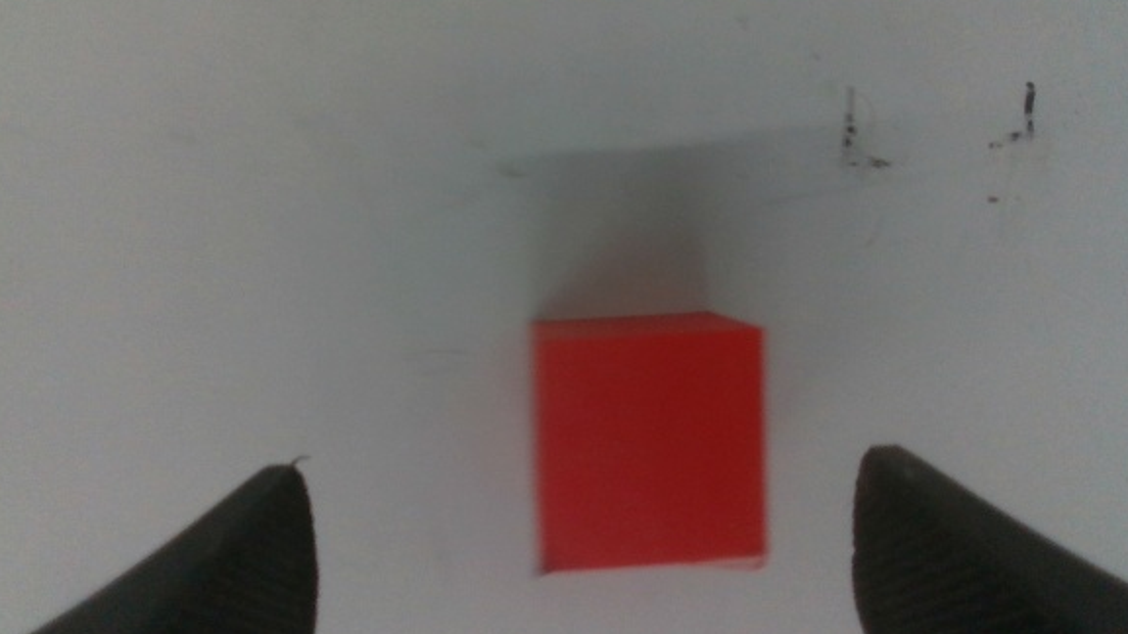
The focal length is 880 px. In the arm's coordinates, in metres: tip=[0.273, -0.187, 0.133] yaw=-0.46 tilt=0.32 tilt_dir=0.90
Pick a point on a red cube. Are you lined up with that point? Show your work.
Red cube: pixel (651, 445)
Going straight down, the gripper lands at: (565, 419)
Offset right in the image ~ 0.017 m
Offset up in the image ~ -0.006 m
Image right, in the arm's axes = (cos(yaw), sin(yaw)) = (cos(-0.46), sin(-0.46)) = (0.896, -0.444)
Image up, in the arm's axes = (-sin(yaw), cos(yaw)) = (0.444, 0.896)
Move = offset right * image right + offset up * image up = 0.017 * (0.896, -0.444) + (-0.006) * (0.444, 0.896) = (0.013, -0.013) m
Target = tip + move = (0.273, -0.187) + (0.013, -0.013) = (0.286, -0.200) m
Distance to move = sqrt(0.013**2 + (-0.013)**2) = 0.018 m
Lined up (within 0.02 m)? 0.018 < 0.02, so yes
